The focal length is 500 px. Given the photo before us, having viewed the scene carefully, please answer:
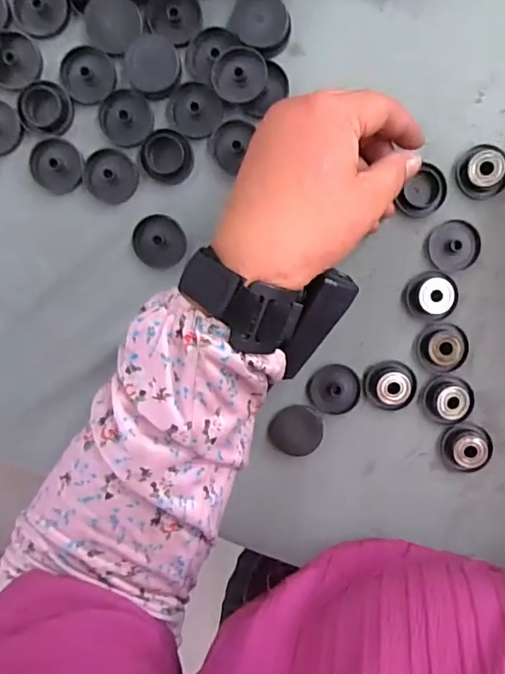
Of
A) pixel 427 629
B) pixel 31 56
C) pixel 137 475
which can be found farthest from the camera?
pixel 31 56

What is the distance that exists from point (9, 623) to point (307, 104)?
0.941 ft

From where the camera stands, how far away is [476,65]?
0.306 meters

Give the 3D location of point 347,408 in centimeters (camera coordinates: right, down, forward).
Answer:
(6.5, 4.8, 32.6)

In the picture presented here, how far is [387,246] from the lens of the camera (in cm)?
31.9

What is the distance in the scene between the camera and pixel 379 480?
0.332 metres

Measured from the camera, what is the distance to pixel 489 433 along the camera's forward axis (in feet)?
1.047

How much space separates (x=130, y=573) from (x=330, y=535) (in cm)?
13.8

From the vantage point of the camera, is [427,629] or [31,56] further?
[31,56]

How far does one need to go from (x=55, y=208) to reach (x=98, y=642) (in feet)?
0.808

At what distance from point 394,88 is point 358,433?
0.725ft

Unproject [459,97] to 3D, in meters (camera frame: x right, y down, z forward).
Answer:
(0.133, -0.150, 0.308)

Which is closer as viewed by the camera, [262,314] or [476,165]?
[262,314]

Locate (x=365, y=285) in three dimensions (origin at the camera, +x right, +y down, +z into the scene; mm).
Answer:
(77, -33, 325)

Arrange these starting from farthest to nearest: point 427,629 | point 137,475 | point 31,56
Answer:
1. point 31,56
2. point 137,475
3. point 427,629

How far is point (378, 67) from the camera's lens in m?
0.311

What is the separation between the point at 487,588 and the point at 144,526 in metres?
0.179

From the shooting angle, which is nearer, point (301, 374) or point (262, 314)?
point (262, 314)

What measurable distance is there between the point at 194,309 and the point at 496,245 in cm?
20.1

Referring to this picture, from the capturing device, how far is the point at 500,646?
0.654ft

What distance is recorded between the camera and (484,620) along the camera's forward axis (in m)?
0.214

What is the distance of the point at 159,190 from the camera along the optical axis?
0.334m

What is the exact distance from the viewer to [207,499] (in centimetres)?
28.0
